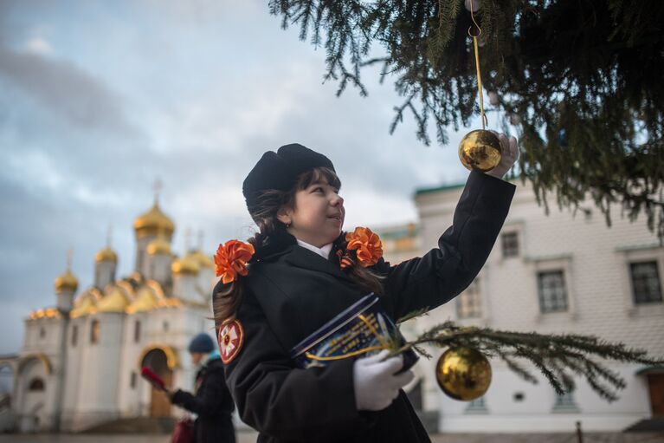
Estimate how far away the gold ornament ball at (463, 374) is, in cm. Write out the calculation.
Endpoints: (435, 374), (492, 374)
True size ≈ 15.9 cm
Size in pixels = 492 - 435 = 57 px
Focal length ≈ 550 px
Distance from the camera = focal length · true size / size in pixels = 550 · 15.9 / 57 = 153.4 cm
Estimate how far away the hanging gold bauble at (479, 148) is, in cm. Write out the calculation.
Endpoints: (458, 150), (501, 150)
True size ≈ 15.8 cm
Size in pixels = 501 - 458 = 43 px
Distance from the camera = focal length · true size / size in pixels = 550 · 15.8 / 43 = 202.1 cm
